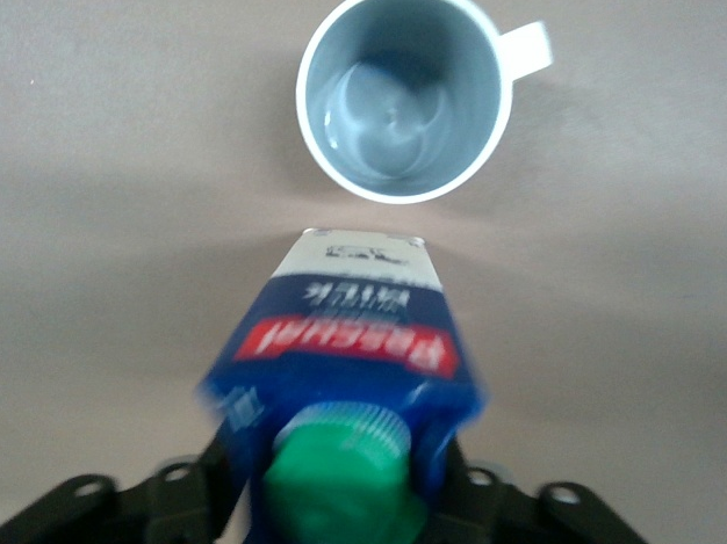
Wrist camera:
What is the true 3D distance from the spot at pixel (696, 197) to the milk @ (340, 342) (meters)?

Estimated: 0.27 meters.

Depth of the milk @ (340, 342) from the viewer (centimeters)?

Somewhere near 12 centimeters.

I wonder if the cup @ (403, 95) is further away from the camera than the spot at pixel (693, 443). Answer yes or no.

no

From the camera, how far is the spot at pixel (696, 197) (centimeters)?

I'd estimate 27 centimeters.

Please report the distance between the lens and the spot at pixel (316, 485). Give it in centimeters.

About 10 centimeters from the camera.

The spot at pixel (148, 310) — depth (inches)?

Somewhere near 12 inches.

